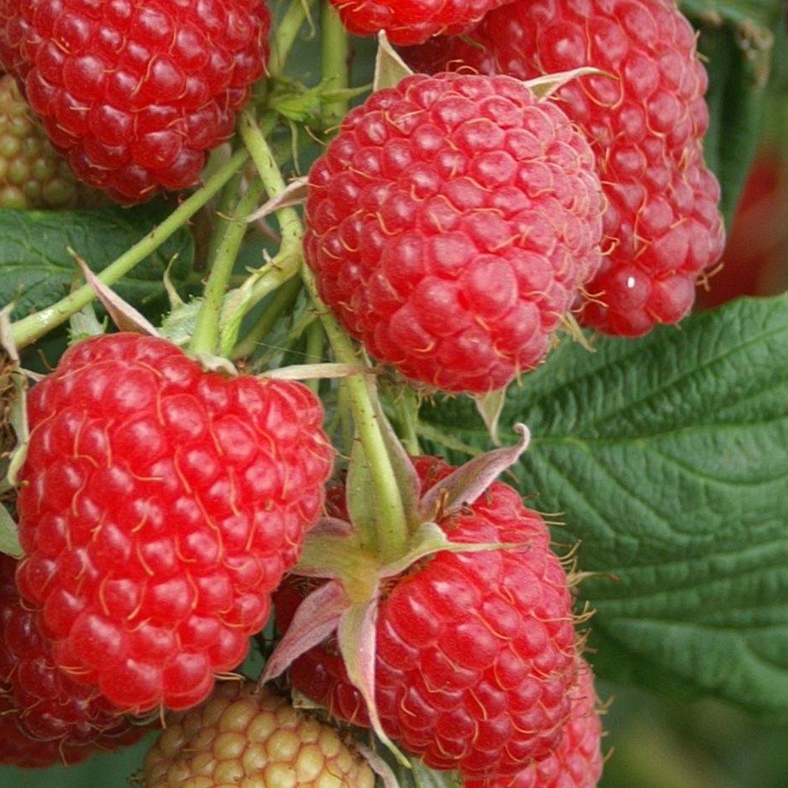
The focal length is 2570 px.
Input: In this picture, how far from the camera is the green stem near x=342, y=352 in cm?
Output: 16.3 cm
